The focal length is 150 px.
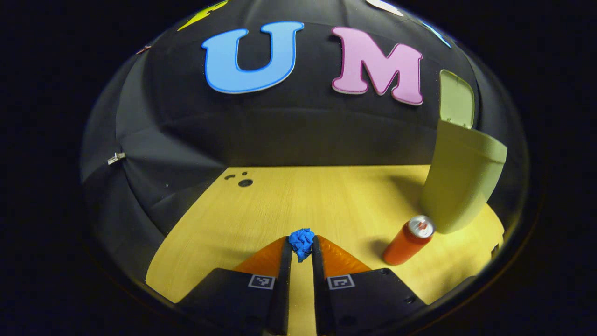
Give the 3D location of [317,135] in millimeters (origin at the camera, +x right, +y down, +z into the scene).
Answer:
(65, -143, 493)

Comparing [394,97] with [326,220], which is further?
[394,97]

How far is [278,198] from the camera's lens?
0.42m

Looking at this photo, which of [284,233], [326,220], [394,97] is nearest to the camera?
[284,233]

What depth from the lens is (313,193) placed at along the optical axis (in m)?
0.43

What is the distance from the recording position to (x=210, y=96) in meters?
0.38

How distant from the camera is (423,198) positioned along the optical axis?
1.106 ft

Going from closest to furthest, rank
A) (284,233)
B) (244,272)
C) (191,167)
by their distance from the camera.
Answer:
(244,272)
(284,233)
(191,167)

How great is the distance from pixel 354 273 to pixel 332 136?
0.48m

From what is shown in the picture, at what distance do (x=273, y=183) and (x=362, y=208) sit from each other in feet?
0.96

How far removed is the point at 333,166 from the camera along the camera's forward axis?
593 mm

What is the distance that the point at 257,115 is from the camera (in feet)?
1.45

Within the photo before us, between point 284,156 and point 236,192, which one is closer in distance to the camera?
point 236,192

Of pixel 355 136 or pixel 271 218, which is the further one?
pixel 355 136

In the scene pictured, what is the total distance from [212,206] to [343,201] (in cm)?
37.7

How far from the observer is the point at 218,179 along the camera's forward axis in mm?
521

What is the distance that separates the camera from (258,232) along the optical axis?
0.971 ft

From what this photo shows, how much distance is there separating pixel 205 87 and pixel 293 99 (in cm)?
31.2

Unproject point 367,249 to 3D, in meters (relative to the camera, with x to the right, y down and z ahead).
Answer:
(0.138, 0.175, 0.240)

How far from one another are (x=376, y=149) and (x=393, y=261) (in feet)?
1.54

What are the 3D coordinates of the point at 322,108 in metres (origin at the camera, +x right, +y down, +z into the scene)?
(0.076, -0.230, 0.429)

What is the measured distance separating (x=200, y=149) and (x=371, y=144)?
67.9cm

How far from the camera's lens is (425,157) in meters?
0.46
